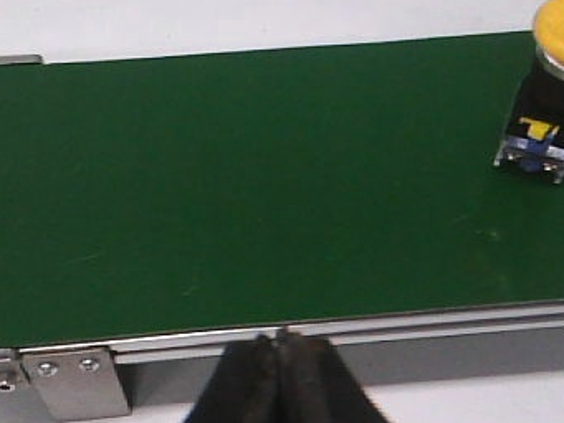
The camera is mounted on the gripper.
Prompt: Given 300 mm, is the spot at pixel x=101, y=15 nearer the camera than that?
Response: no

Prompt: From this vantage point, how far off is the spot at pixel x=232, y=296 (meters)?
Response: 0.32 m

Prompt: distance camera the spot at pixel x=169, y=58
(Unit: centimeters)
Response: 39 cm

